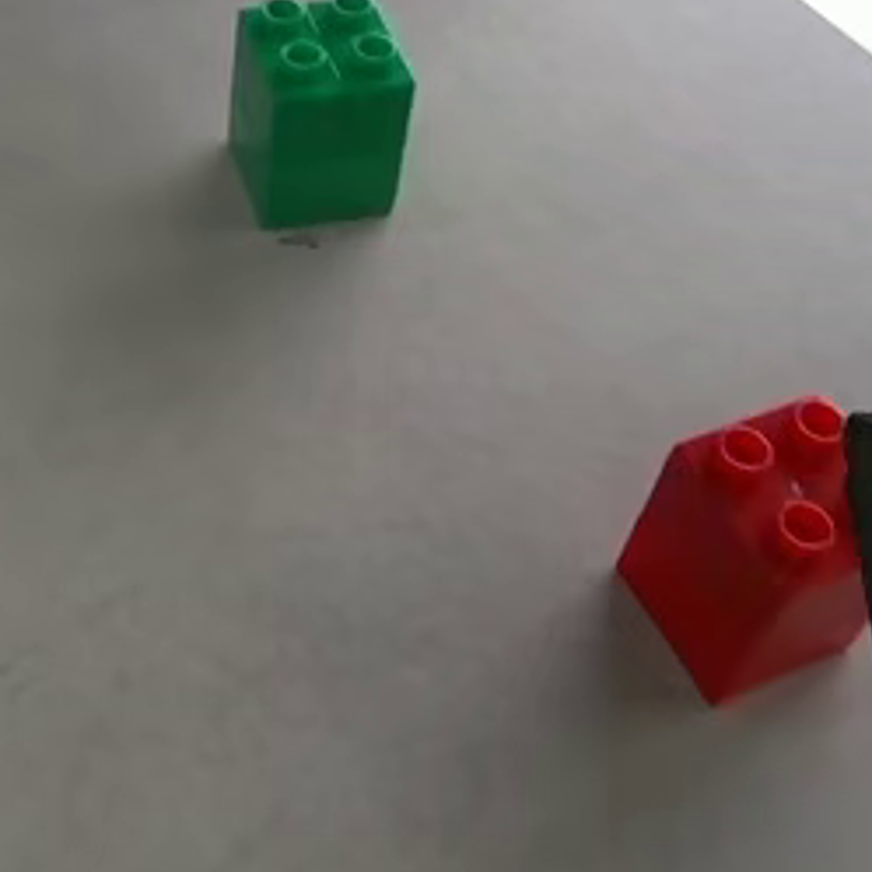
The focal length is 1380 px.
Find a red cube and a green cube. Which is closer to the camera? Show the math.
Red cube: at (744, 569), depth ≈ 21.0 cm
Green cube: at (323, 78), depth ≈ 27.1 cm
Comparison: 21.0 < 27.1
Closer: red cube
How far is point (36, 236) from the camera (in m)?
0.289
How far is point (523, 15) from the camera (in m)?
0.348
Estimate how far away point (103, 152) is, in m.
0.306
